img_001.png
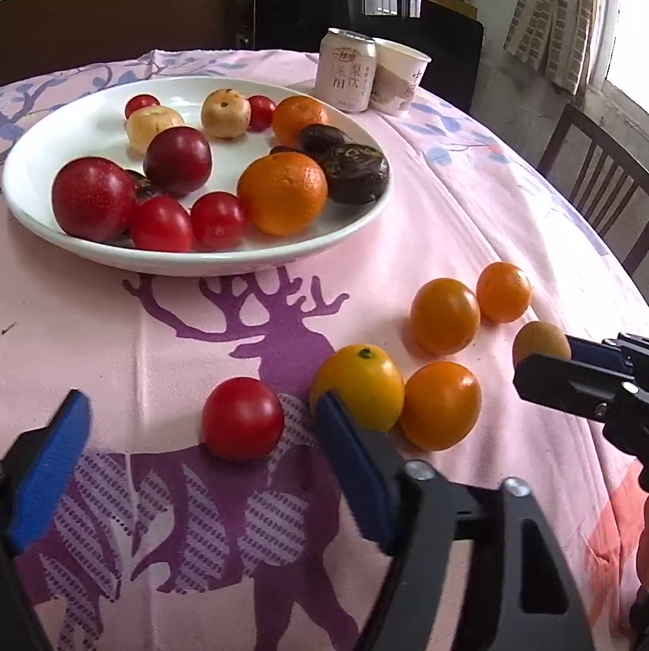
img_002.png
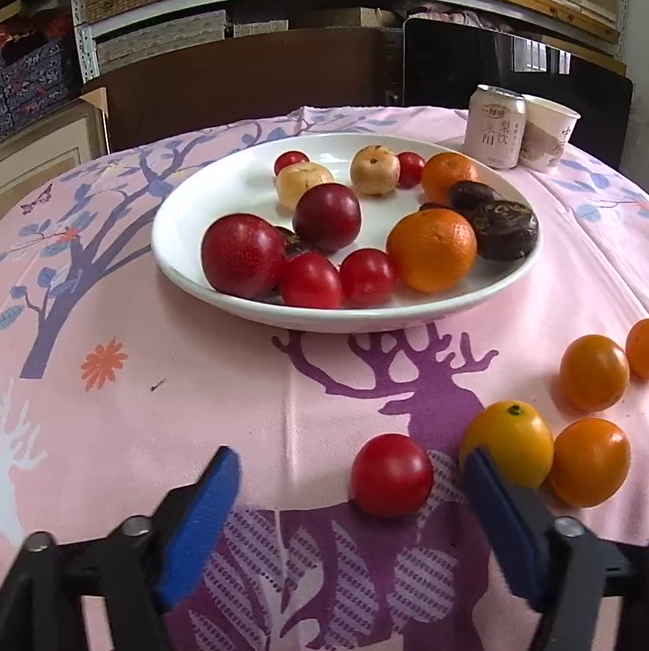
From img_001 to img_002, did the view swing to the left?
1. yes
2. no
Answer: 1
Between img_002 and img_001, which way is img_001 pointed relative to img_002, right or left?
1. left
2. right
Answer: 2
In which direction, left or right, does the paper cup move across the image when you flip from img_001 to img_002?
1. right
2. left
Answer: 1
